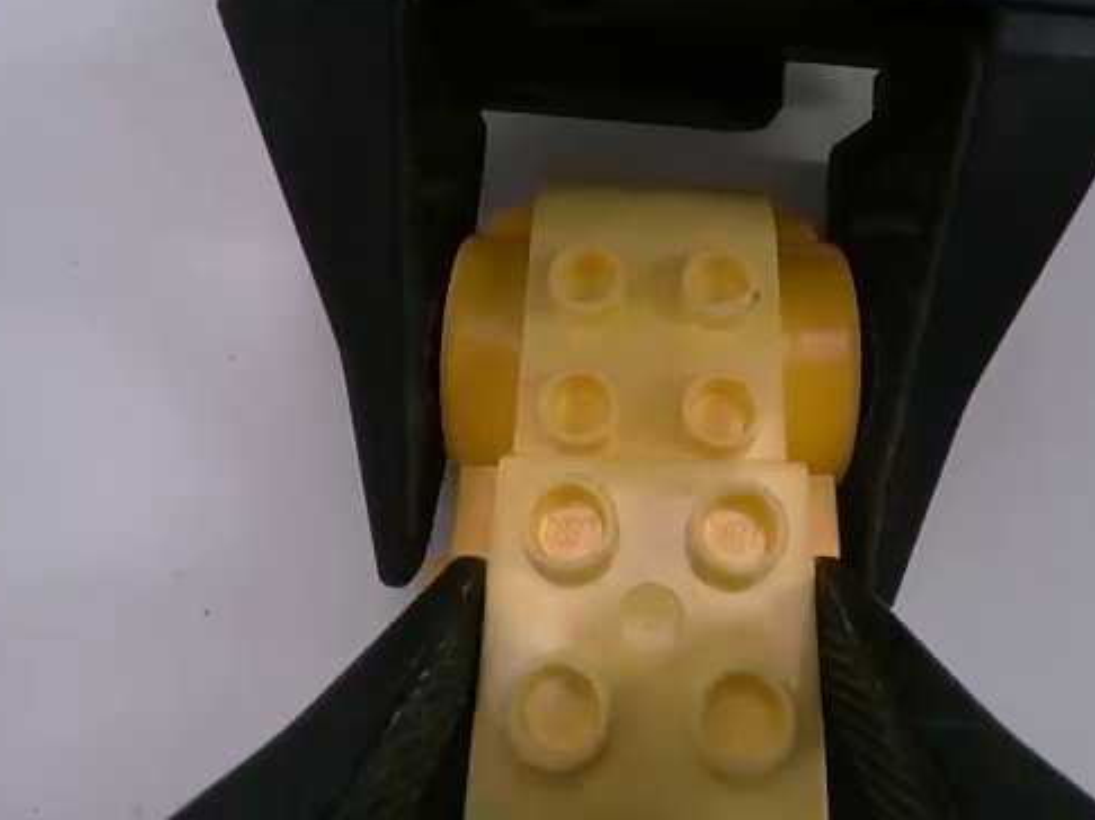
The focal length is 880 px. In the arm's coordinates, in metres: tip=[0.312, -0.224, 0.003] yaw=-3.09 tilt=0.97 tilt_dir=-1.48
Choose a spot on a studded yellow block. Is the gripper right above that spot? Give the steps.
Studded yellow block: at (647, 663)
Where the gripper would land: (643, 606)
Gap right in the image ≈ 0.001 m
Gap up in the image ≈ -0.007 m
Image right, in the arm's axes = (cos(yaw), sin(yaw)) = (cos(-3.09), sin(-3.09)) = (-0.999, -0.052)
Image up, in the arm's axes = (-sin(yaw), cos(yaw)) = (0.052, -0.999)
Move = gap right × image right + gap up × image up = 0.001 × (-0.999, -0.052) + (-0.007) × (0.052, -0.999) = (-0.001, 0.007) m
New position = tip + move = (0.312, -0.224) + (-0.001, 0.007) = (0.311, -0.217) m
Length of the move = √((-0.001)² + 0.007²) = 0.007 m
Lined up (within 0.02 m)? 0.007 < 0.02, so yes
